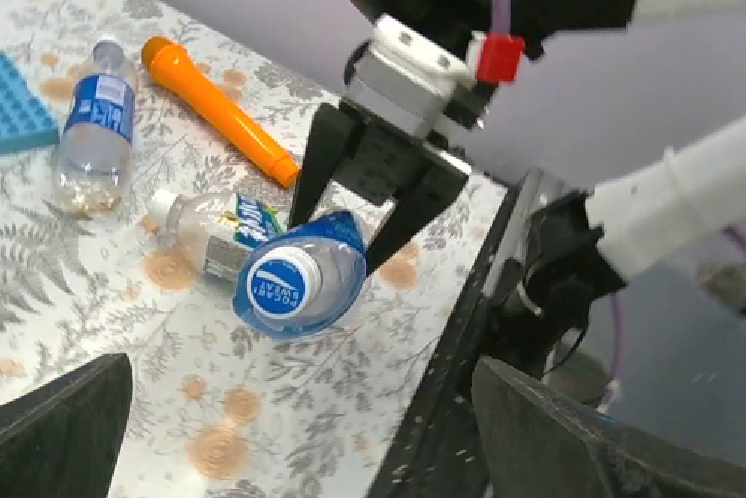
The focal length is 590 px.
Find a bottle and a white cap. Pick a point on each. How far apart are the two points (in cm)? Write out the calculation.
Bottle: at (91, 163), depth ≈ 50.0 cm
White cap: at (268, 305), depth ≈ 26.1 cm
Gap in the image plane ≈ 20.5 cm
Depth gap = 50.0 − 26.1 = 23.9 cm
Total distance = √(gap in the image plane² + depth gap²) = √(20.5² + 23.9²) = 31.5 cm
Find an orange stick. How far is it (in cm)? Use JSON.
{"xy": [165, 59], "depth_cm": 63.0}
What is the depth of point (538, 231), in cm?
48.7
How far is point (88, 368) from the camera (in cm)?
13.1
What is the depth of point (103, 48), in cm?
60.9
